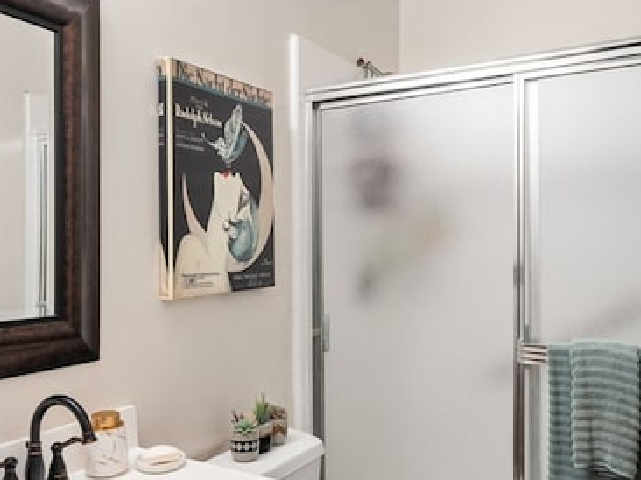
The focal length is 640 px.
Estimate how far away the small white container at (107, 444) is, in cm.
134.9
